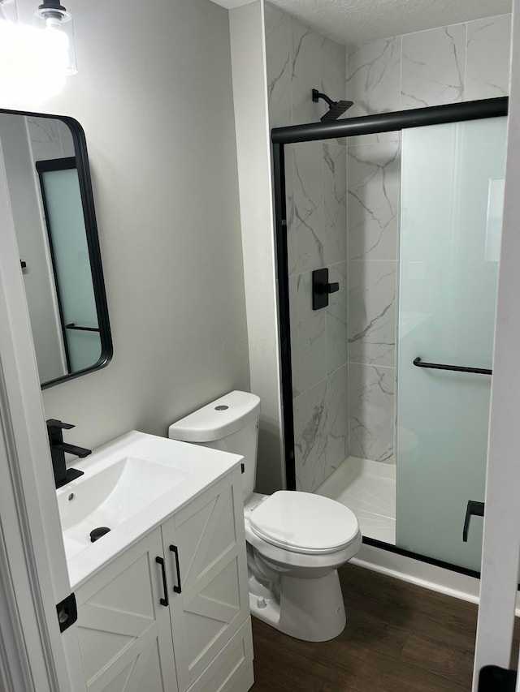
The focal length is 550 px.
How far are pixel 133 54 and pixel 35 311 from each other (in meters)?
0.96

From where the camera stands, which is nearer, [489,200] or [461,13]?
[489,200]

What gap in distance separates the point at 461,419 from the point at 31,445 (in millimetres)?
1780

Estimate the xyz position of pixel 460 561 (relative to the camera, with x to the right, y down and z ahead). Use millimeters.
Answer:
(856, 923, 2332)

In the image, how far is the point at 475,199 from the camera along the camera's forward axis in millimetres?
1986

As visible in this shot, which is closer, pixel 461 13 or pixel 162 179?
pixel 162 179

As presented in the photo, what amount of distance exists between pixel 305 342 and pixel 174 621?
1546 mm

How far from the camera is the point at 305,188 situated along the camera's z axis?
266 cm

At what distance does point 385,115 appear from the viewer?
6.59ft

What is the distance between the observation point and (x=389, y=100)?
9.34 ft

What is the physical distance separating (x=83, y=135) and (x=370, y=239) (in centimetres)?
179

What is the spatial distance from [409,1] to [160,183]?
129cm

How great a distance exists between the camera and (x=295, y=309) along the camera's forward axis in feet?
8.68

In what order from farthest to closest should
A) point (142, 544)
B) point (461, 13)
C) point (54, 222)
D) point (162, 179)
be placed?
1. point (461, 13)
2. point (162, 179)
3. point (54, 222)
4. point (142, 544)

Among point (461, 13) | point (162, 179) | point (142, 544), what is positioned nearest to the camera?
point (142, 544)

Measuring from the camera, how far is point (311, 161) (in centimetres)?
269

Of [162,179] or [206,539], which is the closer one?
[206,539]

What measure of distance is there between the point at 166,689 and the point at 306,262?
1.88 meters

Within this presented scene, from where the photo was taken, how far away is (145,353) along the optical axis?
2.06 meters

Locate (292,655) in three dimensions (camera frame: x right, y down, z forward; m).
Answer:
(0.13, 1.18, 2.09)

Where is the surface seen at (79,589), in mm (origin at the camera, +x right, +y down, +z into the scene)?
(-410, 553, 1238)

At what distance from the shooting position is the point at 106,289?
1.87 meters

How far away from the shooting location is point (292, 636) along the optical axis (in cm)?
217
